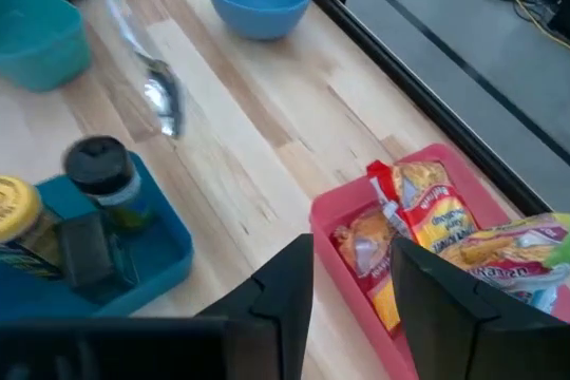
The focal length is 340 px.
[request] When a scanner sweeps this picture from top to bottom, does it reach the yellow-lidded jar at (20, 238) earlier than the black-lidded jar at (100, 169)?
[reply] No
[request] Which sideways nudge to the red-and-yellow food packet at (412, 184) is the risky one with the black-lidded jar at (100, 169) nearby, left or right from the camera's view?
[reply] Left
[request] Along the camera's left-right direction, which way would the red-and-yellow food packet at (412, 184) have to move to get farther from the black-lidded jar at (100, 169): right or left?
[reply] Right
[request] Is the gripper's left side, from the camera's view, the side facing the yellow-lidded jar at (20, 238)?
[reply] Yes
